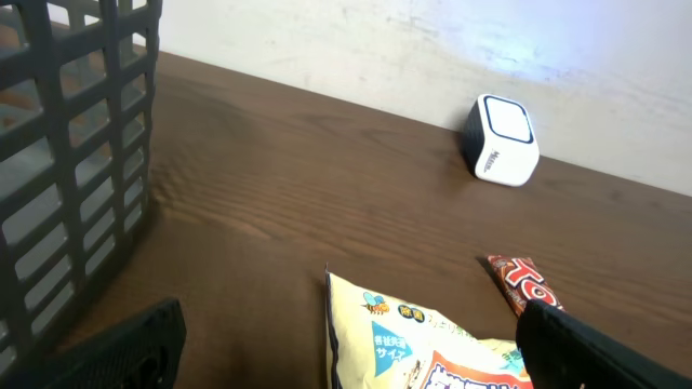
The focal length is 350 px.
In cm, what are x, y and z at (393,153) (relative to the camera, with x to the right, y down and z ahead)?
(6.1, -5.7, 48.6)

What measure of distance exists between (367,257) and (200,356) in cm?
15.9

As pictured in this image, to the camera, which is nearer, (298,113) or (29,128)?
(29,128)

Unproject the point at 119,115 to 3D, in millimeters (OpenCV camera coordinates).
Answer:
(-111, -39, 169)

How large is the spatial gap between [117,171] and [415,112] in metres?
0.484

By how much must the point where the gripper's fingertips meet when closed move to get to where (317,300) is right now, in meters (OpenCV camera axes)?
(-0.023, 0.049, 0.179)

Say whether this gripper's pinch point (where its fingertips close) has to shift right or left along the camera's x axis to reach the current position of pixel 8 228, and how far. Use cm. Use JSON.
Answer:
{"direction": "left", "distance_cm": 13.0}

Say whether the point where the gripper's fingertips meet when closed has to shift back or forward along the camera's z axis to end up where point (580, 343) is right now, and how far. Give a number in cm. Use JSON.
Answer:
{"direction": "back", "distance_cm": 2.5}

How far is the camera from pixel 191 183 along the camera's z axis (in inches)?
13.13

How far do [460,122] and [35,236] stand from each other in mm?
573

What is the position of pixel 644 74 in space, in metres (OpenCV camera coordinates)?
(0.462, -0.189, 0.541)

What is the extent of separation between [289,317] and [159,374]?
178mm

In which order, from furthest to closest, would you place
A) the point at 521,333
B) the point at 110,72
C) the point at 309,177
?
the point at 309,177 → the point at 110,72 → the point at 521,333

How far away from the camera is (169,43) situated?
1.756 feet

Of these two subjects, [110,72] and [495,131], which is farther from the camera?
[495,131]

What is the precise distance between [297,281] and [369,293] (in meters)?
0.072

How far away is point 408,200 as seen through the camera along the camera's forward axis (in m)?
0.412

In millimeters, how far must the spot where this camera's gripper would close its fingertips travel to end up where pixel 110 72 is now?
145

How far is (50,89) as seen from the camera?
12.1 centimetres

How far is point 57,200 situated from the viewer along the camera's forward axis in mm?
154

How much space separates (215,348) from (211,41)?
0.470 m

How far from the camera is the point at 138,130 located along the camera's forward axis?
0.675 ft

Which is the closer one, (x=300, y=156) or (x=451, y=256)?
(x=451, y=256)

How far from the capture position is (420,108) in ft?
1.917

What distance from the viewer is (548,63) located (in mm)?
536

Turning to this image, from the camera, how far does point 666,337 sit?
355 mm

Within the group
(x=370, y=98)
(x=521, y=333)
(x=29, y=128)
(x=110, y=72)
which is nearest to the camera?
(x=521, y=333)
